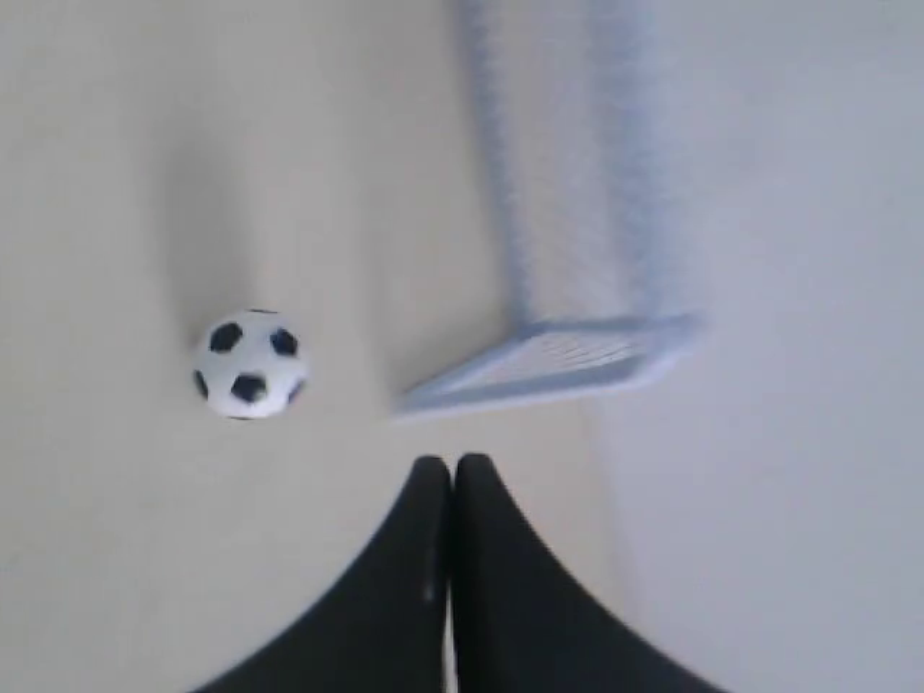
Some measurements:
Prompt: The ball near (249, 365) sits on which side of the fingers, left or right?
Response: left

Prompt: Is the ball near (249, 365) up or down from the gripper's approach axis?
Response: down

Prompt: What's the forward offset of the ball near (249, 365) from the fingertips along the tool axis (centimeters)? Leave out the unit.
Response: 12

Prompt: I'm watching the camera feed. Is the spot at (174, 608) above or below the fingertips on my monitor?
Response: below

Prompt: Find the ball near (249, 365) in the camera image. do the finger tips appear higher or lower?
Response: lower

